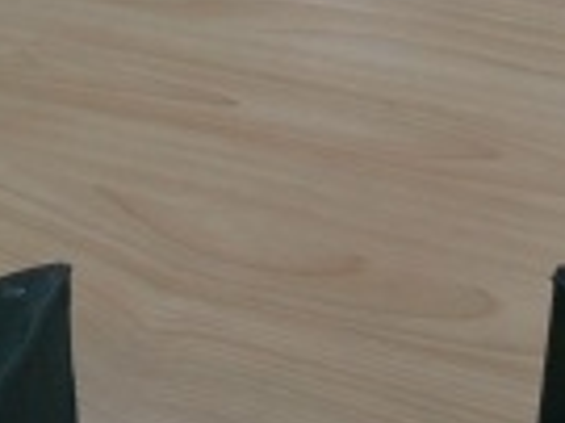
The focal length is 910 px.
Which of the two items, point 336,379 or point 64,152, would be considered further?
point 64,152

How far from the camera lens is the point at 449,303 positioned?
10.60 inches

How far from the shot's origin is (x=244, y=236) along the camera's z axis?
296 mm

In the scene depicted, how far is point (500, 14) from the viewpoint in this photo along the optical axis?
1.210ft

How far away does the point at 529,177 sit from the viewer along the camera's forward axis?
302 mm

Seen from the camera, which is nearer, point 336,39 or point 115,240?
point 115,240

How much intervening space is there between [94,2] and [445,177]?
0.187m

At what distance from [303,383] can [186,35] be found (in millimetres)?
180

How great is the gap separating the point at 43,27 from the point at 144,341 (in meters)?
0.183

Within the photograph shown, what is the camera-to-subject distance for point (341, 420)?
0.801ft

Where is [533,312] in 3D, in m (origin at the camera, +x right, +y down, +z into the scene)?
(0.072, 0.029, 0.264)

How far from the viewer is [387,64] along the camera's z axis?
35.3 cm

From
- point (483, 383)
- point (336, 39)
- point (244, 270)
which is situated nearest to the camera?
point (483, 383)

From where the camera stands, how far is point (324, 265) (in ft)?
0.930

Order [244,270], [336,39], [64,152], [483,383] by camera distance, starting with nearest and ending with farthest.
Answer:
1. [483,383]
2. [244,270]
3. [64,152]
4. [336,39]

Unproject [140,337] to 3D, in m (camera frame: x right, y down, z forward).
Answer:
(-0.043, 0.038, 0.270)

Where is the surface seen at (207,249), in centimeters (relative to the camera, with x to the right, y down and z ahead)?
(-2.5, 1.3, 29.4)

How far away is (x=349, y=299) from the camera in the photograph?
0.273 meters

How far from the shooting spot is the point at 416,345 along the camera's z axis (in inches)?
10.23

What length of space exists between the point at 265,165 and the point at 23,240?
0.087 m

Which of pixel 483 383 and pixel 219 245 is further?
pixel 219 245

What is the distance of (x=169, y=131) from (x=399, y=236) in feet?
0.323

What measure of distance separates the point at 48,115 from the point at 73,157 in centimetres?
2.9
